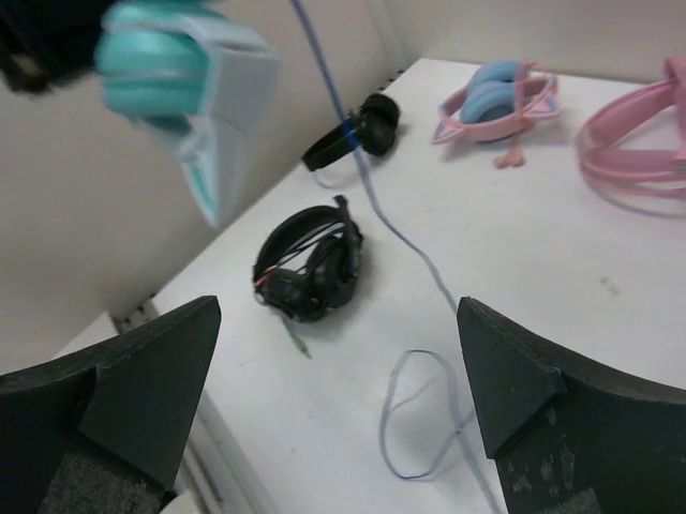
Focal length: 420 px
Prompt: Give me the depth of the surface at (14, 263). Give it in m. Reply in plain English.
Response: Roughly 0.616 meters.

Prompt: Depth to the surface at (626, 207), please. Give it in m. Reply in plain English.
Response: Looks like 0.463 meters.

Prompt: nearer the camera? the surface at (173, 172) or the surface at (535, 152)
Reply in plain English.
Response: The surface at (535, 152), by the look of it.

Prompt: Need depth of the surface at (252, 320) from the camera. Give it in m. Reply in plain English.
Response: 0.583 meters from the camera.

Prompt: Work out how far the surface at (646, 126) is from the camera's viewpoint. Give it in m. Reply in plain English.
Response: I'd estimate 0.517 meters.

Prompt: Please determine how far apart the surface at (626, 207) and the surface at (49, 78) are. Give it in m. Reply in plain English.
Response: approx 0.529 meters

